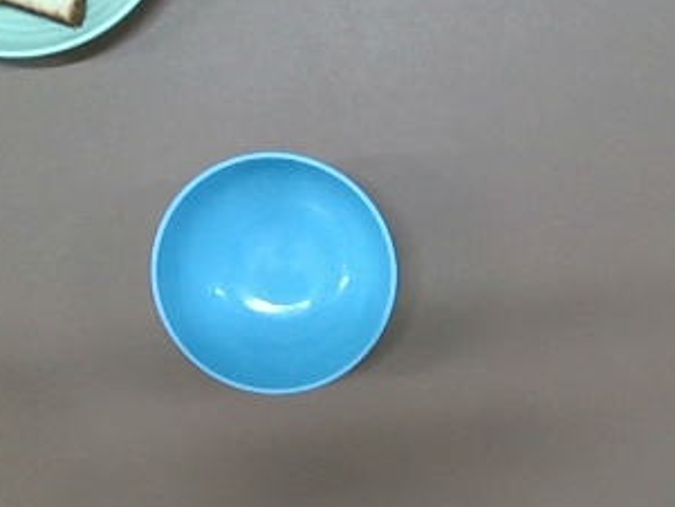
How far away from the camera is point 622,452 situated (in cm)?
53.7

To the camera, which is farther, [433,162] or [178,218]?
[433,162]

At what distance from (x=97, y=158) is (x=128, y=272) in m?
0.07

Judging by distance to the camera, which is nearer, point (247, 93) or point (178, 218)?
point (178, 218)

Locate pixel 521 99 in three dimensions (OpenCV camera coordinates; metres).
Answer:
(0.107, -0.089, 0.512)

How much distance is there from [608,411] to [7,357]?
0.38 meters

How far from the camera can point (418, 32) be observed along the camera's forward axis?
1.672 ft

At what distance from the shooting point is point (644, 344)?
1.732 ft

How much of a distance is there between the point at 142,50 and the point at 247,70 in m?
0.06

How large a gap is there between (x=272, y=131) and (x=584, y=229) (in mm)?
195

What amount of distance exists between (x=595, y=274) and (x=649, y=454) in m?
0.12

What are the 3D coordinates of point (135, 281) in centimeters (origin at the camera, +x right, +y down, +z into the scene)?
(-12.3, 1.8, 53.6)

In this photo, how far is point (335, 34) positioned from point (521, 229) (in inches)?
6.21

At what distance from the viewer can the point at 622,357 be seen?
52.9 cm

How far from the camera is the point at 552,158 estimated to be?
0.52 metres

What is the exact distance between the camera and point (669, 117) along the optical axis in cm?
50.9

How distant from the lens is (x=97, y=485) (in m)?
0.56

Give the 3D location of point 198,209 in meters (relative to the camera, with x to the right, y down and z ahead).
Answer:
(-0.076, -0.023, 0.487)

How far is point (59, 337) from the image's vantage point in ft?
1.78

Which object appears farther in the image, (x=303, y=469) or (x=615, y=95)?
(x=303, y=469)

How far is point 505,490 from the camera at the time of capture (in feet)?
1.78
